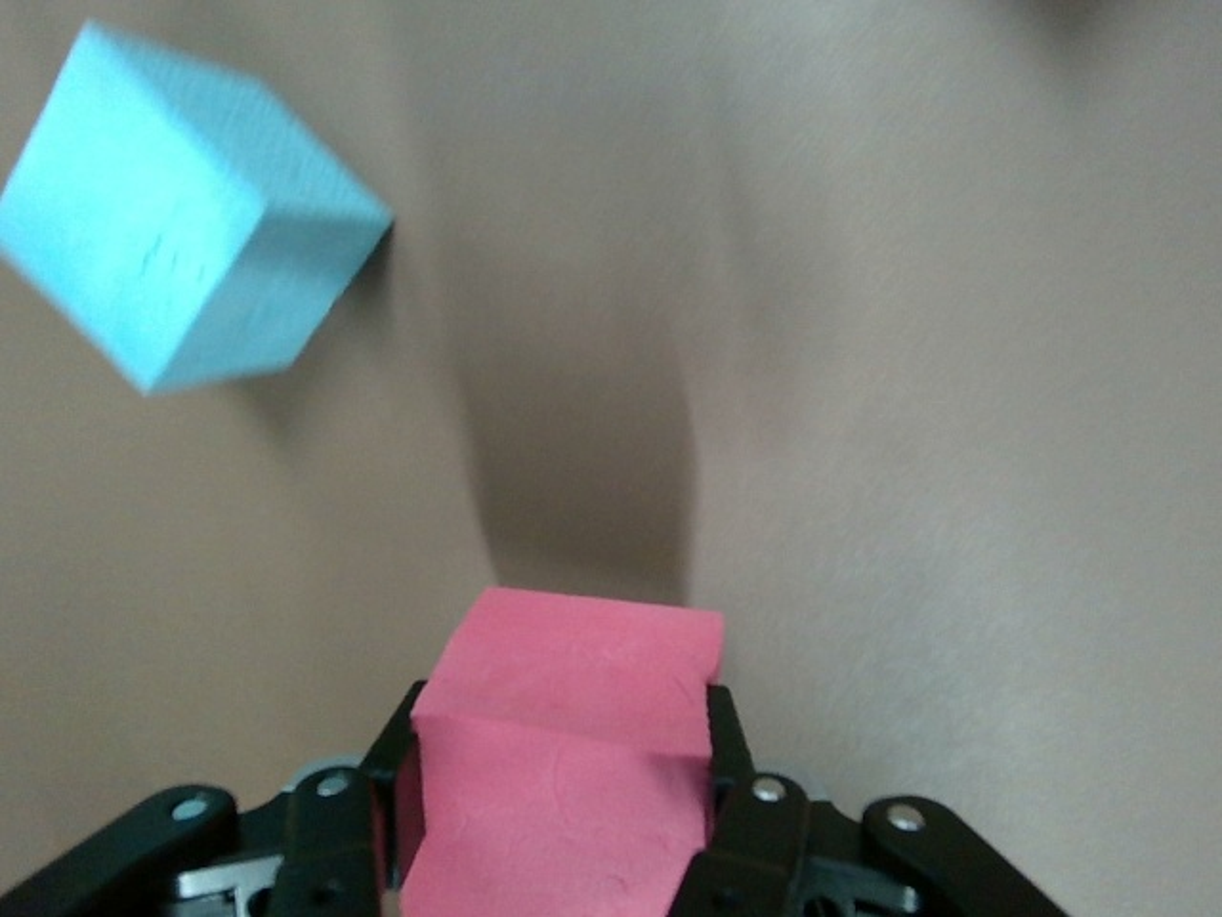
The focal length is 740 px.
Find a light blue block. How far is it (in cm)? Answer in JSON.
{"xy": [176, 211], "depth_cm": 17.5}
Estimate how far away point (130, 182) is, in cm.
17.5
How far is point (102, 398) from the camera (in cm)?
26.6
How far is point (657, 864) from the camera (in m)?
0.129
